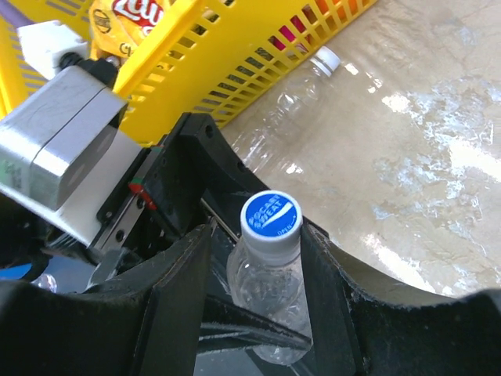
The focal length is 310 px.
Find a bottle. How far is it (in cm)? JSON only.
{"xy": [263, 268], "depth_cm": 16.4}
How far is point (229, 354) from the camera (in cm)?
48.8
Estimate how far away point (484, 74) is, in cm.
31.8
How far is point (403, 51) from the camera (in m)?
0.36
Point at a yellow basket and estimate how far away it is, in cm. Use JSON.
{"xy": [225, 51], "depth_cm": 30.4}
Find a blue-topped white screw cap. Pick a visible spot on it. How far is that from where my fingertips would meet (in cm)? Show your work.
Where the fingertips would meet: at (253, 229), depth: about 14.9 cm
Blue-topped white screw cap: at (270, 215), depth: about 14.7 cm
Ahead = object depth - fingertip depth = 14.7 - 14.9 = -0.2 cm
Right of the fingertips: about 0.8 cm
Down from the fingertips: about -0.7 cm
Total distance = sqrt(ahead^2 + right^2 + down^2) = sqrt((-0.2)^2 + 0.8^2 + (-0.7)^2) = 1.1 cm
